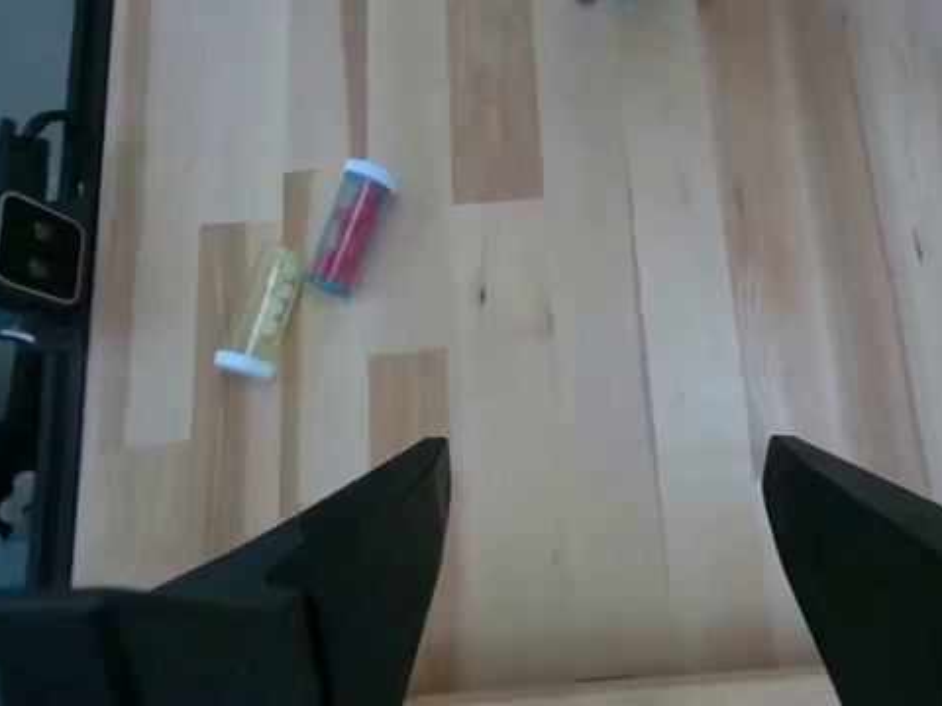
On a round trip from its current spot to the pink bottle at (x=350, y=224) and back, does the gripper's outbound leg head left in the camera view? yes
Of the two upright gridlines in a rule-of-thirds overlay, which one, right or left, is more distant from the yellow-green bottle at (x=263, y=312)? right
